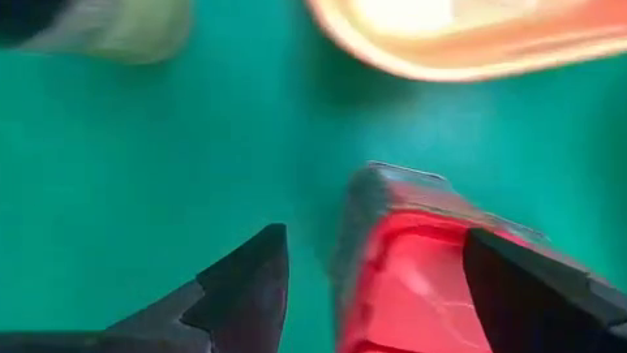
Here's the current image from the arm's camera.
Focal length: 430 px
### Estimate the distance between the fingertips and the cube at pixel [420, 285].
15 mm

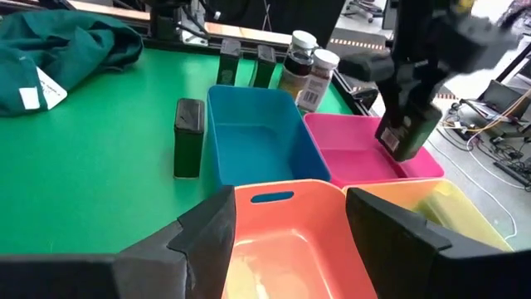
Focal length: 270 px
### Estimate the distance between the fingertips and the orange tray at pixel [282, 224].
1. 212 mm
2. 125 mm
1. 212 mm

